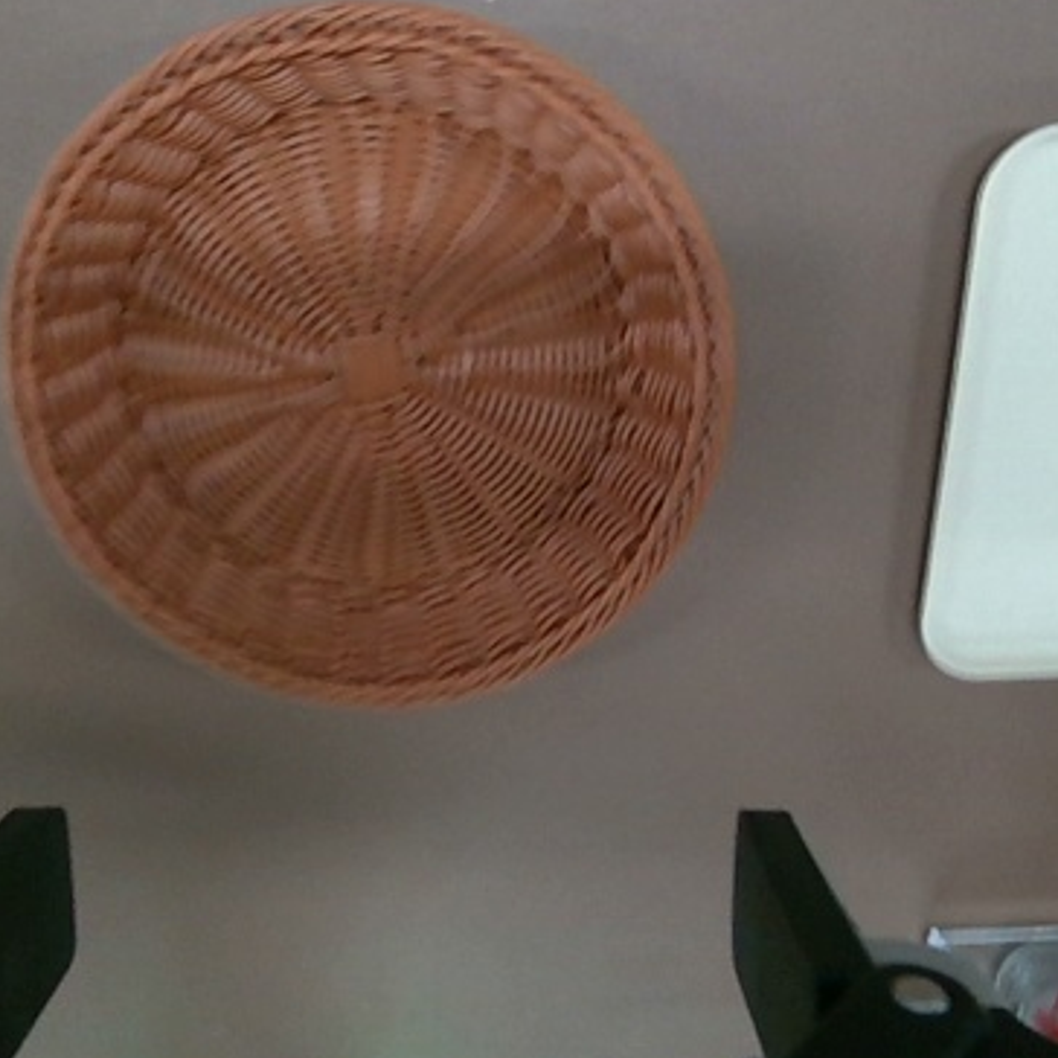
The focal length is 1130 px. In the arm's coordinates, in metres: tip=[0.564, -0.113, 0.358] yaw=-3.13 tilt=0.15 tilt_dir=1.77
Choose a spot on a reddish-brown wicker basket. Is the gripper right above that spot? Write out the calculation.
Reddish-brown wicker basket: pixel (367, 332)
Spot straight below the gripper: (440, 339)
Error right in the image: about -0.032 m
Error up in the image: about 0.003 m
Image right, in the arm's axes = (cos(yaw), sin(yaw)) = (cos(-3.13), sin(-3.13)) = (-1.000, -0.012)
Image up, in the arm's axes = (-sin(yaw), cos(yaw)) = (0.012, -1.000)
Move = error right * image right + error up * image up = -0.032 * (-1.000, -0.012) + 0.003 * (0.012, -1.000) = (0.032, -0.003) m
Goal = tip + move = (0.564, -0.113) + (0.032, -0.003) = (0.596, -0.116) m
Length of the move = sqrt(0.032^2 + (-0.003)^2) = 0.032 m
Lined up (within 0.02 m)? 0.032 >= 0.02, so no
